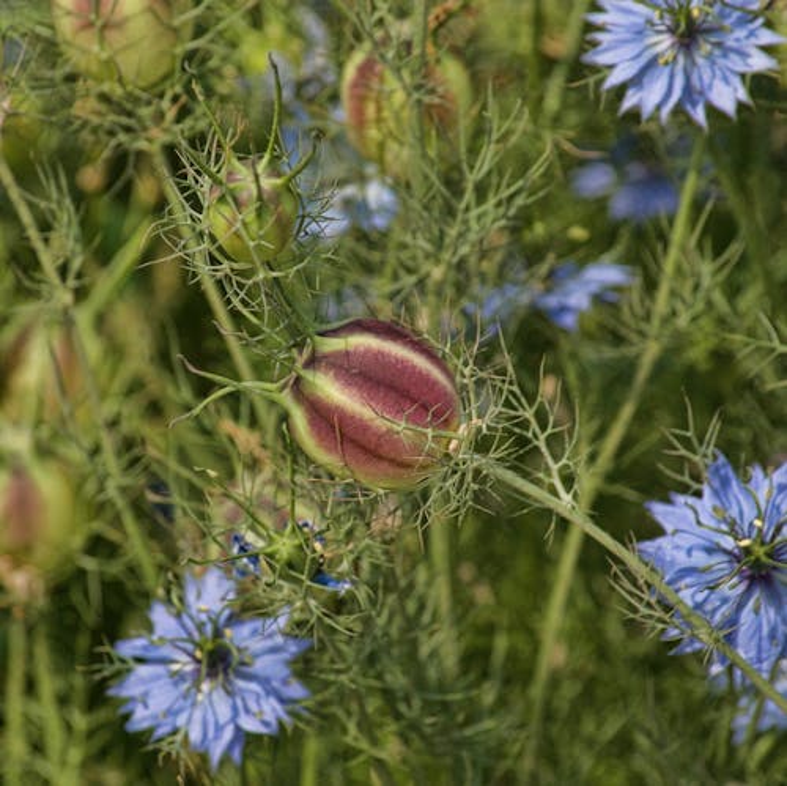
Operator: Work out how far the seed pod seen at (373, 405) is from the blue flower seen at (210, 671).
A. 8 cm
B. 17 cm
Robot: A.
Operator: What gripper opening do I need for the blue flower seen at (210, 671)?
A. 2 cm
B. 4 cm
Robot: B.
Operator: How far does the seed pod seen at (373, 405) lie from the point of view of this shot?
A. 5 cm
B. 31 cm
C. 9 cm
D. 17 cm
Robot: B.
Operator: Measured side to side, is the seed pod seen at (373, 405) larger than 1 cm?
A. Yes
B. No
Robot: A.
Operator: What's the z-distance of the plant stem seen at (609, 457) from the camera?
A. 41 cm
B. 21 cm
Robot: A.
